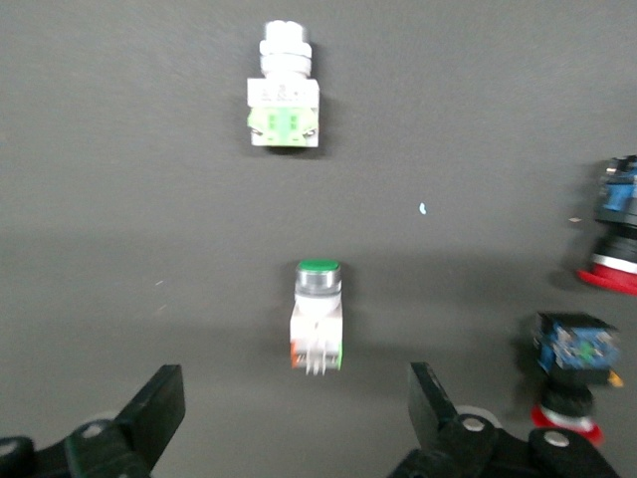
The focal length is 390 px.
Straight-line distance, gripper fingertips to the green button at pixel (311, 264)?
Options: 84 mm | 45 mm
84 mm

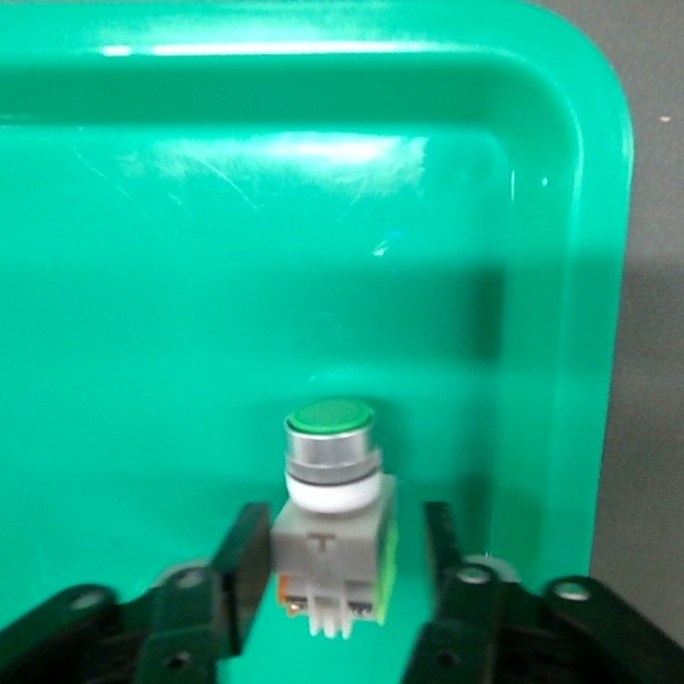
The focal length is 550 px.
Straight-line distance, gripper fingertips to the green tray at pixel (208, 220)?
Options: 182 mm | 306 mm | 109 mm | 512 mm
109 mm

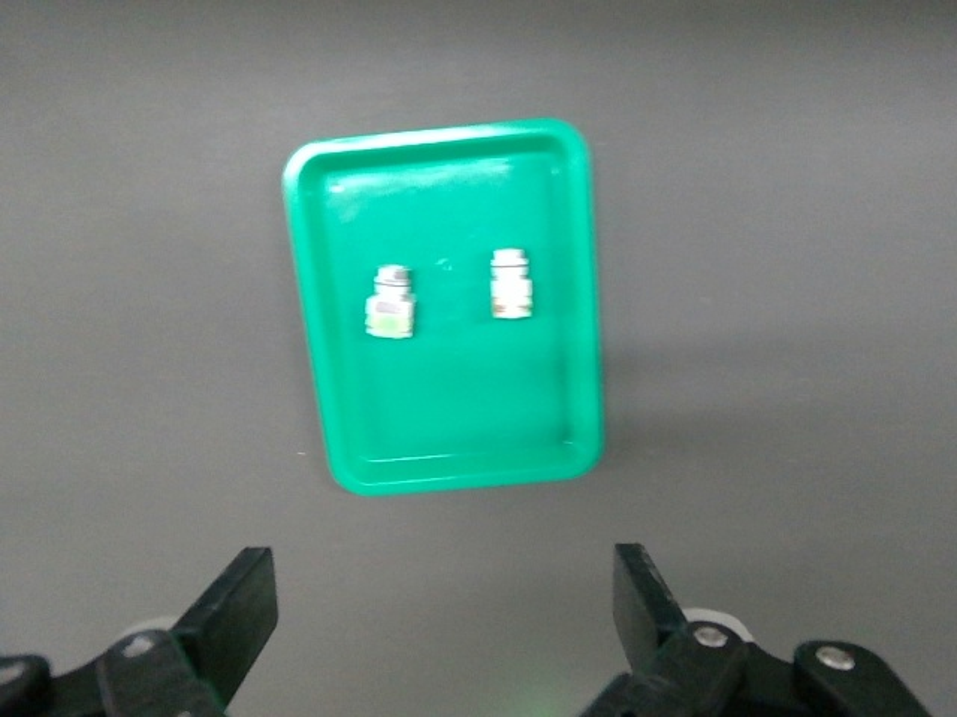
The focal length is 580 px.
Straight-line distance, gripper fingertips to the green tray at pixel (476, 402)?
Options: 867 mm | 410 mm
410 mm

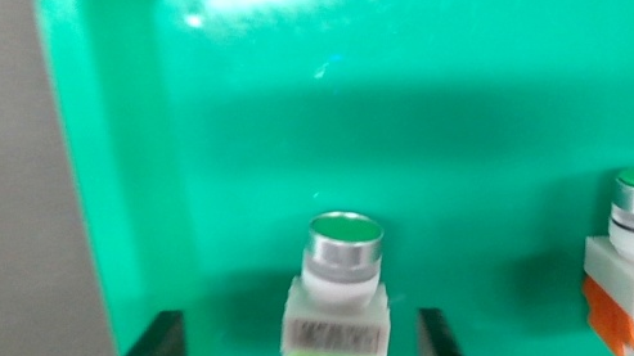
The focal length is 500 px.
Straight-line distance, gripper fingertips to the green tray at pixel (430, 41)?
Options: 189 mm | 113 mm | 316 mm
113 mm

